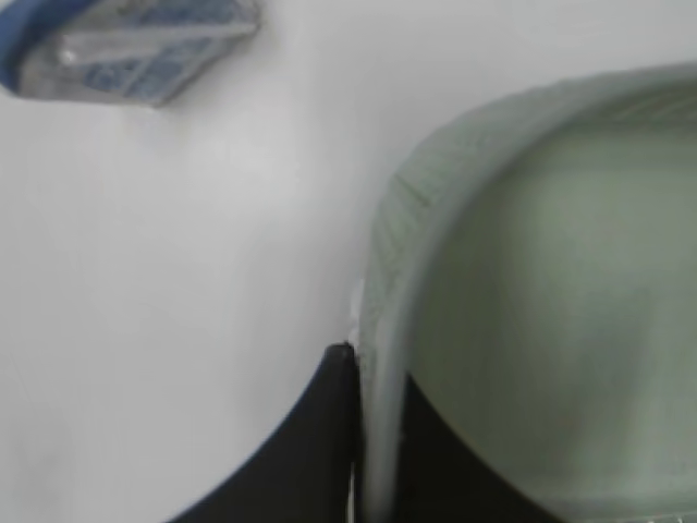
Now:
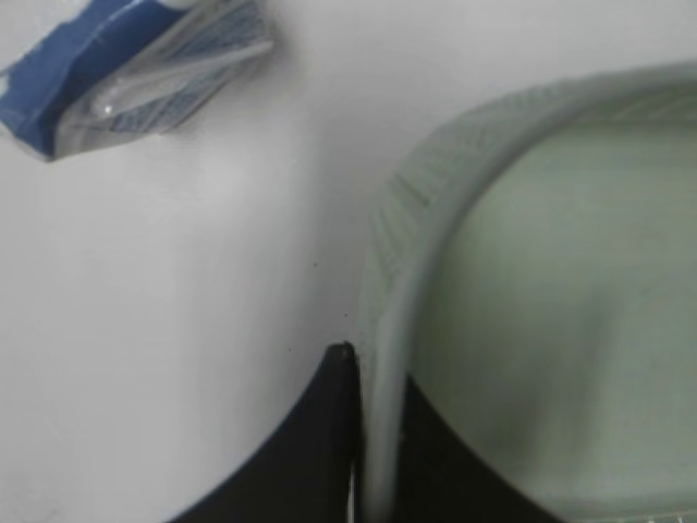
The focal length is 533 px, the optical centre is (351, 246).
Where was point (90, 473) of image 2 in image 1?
[88, 429]
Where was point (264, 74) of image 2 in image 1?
[249, 54]
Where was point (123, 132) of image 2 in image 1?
[100, 90]
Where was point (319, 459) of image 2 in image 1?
on the gripper
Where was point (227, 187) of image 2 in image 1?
[215, 160]
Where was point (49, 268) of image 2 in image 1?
[55, 232]
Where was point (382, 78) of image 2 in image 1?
[361, 58]
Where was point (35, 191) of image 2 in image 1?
[44, 160]
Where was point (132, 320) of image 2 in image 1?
[128, 284]
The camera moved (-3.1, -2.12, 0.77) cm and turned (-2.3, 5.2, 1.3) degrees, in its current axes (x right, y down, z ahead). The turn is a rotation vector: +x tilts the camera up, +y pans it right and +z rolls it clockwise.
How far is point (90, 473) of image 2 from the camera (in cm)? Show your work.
Same point in image 1: (88, 429)
Lens distortion: small
Corrected for the turn = (88, 429) rotated by (2.3, -5.2, -1.3) degrees = (33, 421)
Disparity in x = 33 − 90 = -57 px
Pixels from centre = 33 − 351 = -318 px
Depth = (focal length × move right − pixels from centre × move ahead) ÷ disparity = (533 × (-3.1) − (-318) × 0.77) ÷ (-57) = (-1652.3 − (-244.86)) ÷ (-57) = -1407.44 ÷ (-57) = 24.7 cm
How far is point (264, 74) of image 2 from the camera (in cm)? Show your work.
Same point in image 1: (249, 54)
Lens distortion: small
Corrected for the turn = (249, 54) rotated by (2.3, -5.2, -1.3) degrees = (191, 28)
Disparity in x = 191 − 264 = -73 px
Pixels from centre = 191 − 351 = -160 px
Depth = (focal length × move right − pixels from centre × move ahead) ÷ disparity = (533 × (-3.1) − (-160) × 0.77) ÷ (-73) = (-1652.3 − (-123.2)) ÷ (-73) = -1529.1 ÷ (-73) = 20.9 cm
